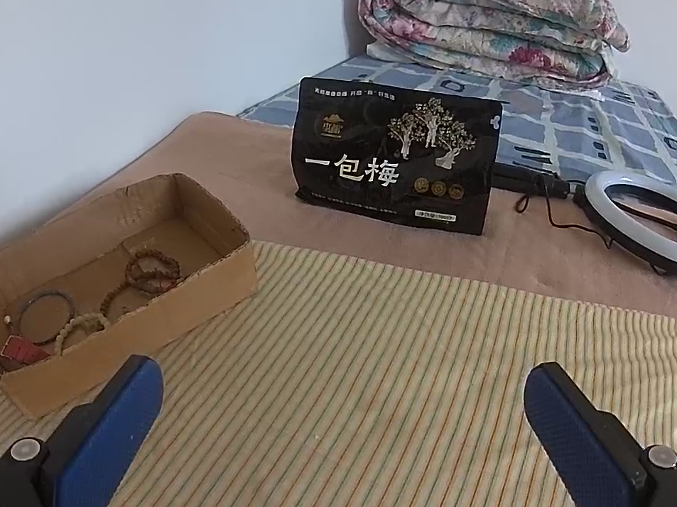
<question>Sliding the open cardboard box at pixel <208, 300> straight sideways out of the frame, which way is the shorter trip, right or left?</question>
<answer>left</answer>
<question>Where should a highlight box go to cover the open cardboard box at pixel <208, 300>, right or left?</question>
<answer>left</answer>
